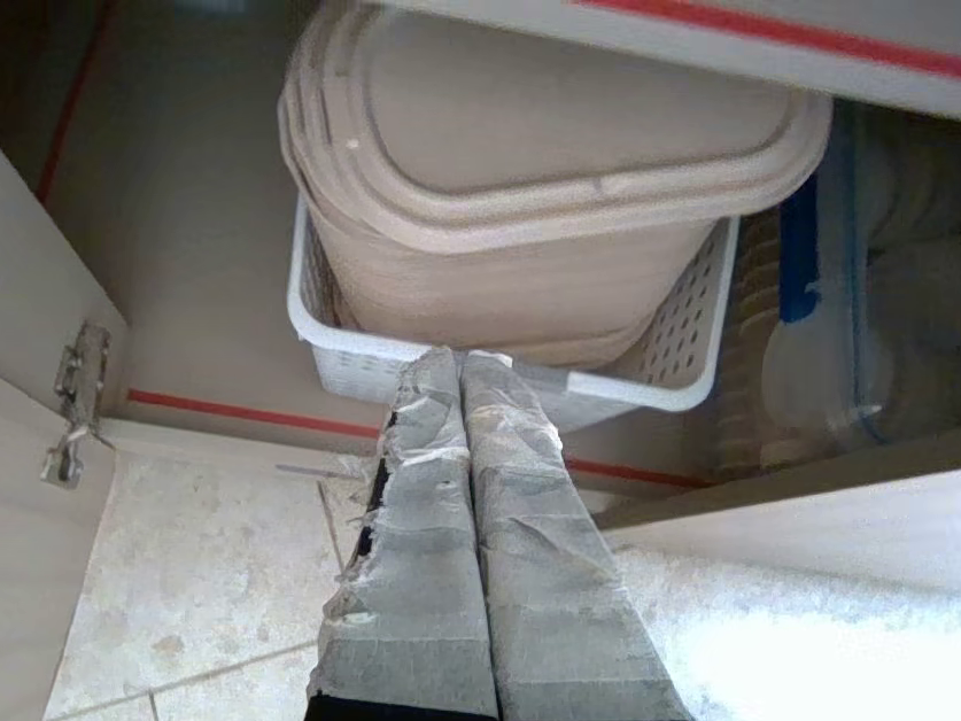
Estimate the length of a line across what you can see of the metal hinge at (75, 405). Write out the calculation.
Real span: about 11.3 cm
Edge pixels: (64, 487), (87, 324)
Span in the image = sqrt((87 - 64)^2 + (487 - 324)^2) = 165 px
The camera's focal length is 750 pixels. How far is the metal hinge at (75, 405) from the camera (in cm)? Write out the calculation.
Depth = focal length * real span / span in the image = 750 * 11.3 / 165 = 51.4 cm
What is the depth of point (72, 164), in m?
0.651
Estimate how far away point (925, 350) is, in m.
0.463
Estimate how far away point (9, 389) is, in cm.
40.8
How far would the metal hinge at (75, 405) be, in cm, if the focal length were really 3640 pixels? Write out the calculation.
Depth = focal length * real span / span in the image = 3640 * 11.3 / 165 = 249.3 cm
